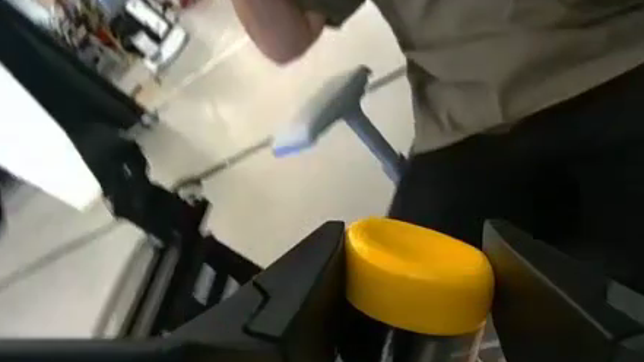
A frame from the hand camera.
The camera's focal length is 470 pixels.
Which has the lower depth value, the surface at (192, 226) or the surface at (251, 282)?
the surface at (251, 282)
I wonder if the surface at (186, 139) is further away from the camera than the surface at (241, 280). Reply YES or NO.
YES
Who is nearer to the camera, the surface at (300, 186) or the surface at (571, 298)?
the surface at (571, 298)
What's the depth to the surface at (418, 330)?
about 0.087 m
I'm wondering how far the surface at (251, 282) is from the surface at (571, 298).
about 0.048 m
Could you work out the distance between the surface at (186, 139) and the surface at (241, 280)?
about 3.000 m
